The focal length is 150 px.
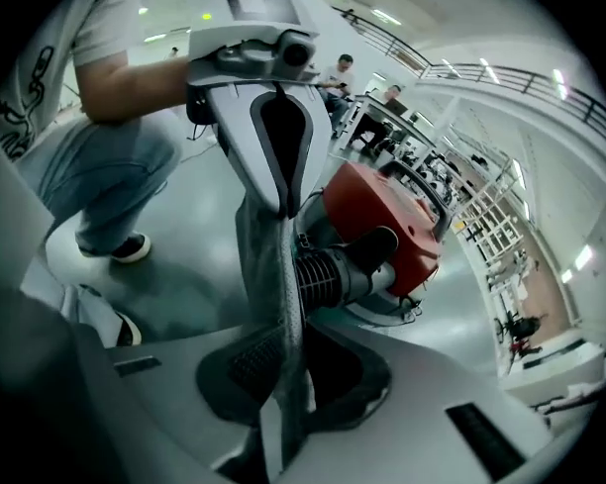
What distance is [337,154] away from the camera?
59.97 inches

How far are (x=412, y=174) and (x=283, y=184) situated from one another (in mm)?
213

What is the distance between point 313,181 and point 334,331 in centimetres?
10.1

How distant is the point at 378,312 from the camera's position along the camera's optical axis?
0.753 ft

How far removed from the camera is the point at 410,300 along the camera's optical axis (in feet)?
0.778

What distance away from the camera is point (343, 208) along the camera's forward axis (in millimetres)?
208

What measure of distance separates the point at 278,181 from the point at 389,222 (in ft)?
0.438

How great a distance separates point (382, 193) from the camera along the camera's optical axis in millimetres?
177

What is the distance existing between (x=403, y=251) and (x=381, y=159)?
7.657 feet

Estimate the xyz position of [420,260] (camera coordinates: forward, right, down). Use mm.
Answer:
(159, 146, 23)

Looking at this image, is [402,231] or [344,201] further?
[344,201]

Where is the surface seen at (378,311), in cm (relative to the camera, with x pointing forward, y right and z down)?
(22.8, 13.0, 11.8)

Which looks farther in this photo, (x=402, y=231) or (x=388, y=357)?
(x=402, y=231)

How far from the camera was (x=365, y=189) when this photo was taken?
6.88 inches

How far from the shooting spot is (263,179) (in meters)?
0.086

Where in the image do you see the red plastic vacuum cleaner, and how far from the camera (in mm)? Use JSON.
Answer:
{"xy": [381, 213], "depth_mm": 164}

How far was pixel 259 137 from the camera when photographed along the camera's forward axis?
0.080 meters

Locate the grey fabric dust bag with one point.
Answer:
(266, 278)
